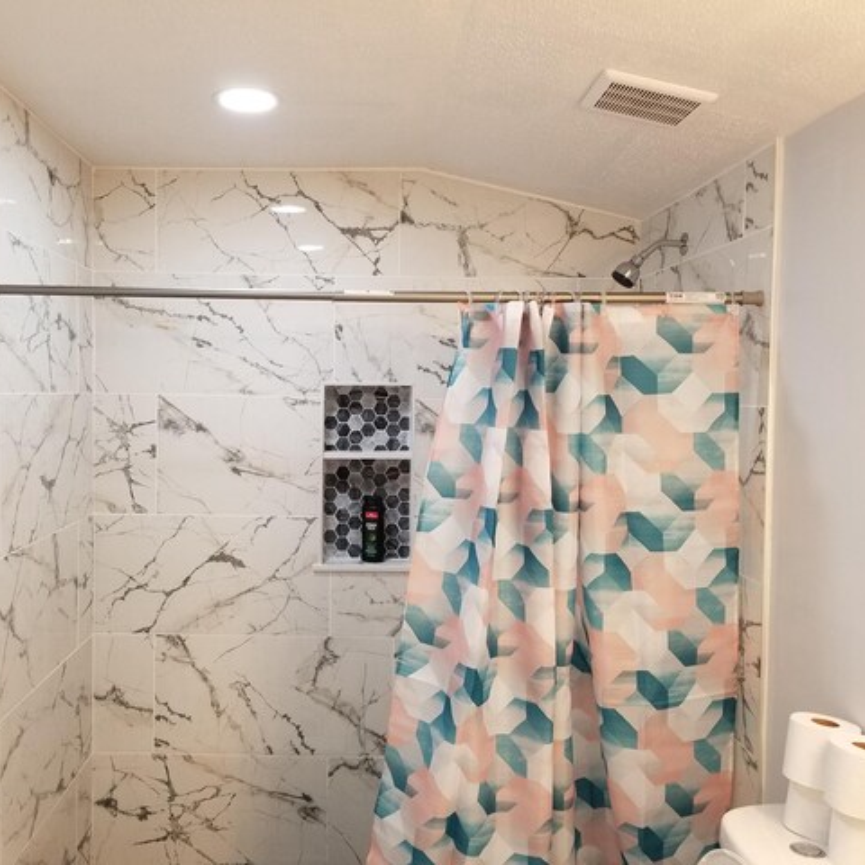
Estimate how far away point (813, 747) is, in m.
1.347
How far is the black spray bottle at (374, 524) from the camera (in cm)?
238.5
